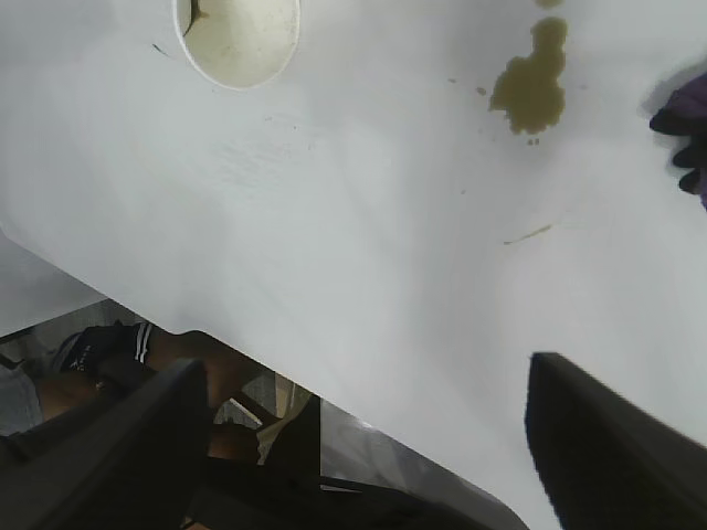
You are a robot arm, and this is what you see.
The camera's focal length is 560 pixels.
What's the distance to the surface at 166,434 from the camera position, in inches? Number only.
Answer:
3.8
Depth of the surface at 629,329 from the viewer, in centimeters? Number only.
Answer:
28.7
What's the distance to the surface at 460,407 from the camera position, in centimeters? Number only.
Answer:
35.9
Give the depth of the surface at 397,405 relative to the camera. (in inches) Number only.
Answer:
15.3
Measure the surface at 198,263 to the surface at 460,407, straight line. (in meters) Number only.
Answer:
0.252
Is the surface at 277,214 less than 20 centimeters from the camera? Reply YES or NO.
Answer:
NO
